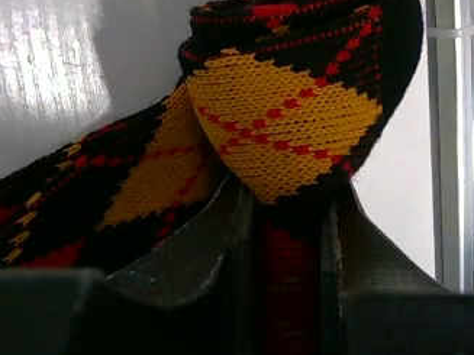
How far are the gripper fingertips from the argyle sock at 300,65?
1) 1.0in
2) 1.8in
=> 2) 1.8in
